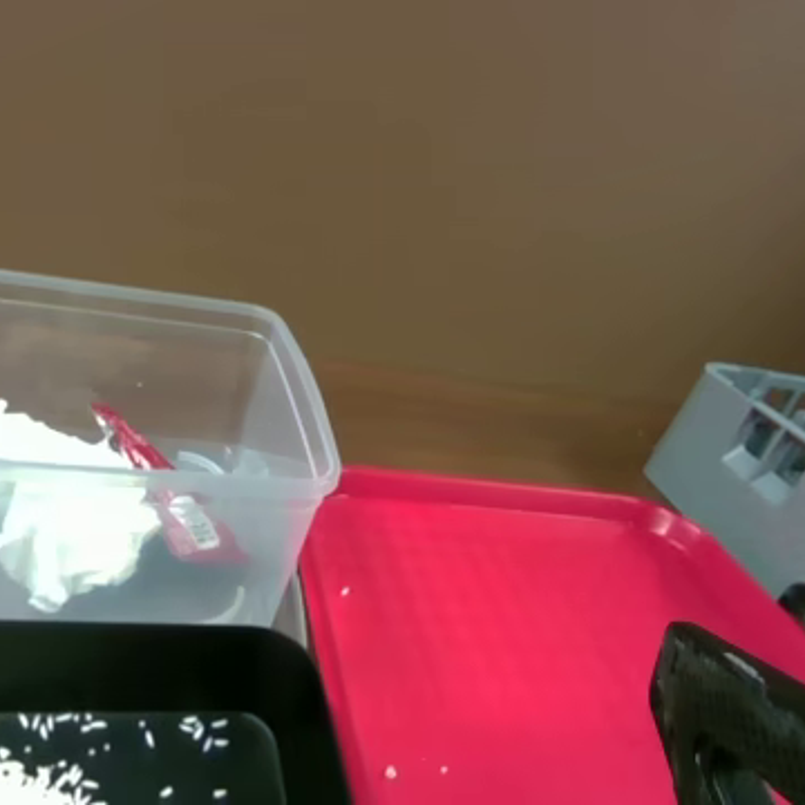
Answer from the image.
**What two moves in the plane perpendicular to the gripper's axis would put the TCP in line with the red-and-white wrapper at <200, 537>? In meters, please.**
left by 0.043 m and down by 0.105 m

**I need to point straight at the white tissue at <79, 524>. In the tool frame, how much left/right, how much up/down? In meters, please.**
left by 0.087 m and down by 0.090 m

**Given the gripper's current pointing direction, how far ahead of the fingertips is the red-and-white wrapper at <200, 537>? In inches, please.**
6.7 in

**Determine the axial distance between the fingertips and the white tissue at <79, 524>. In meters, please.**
0.158 m

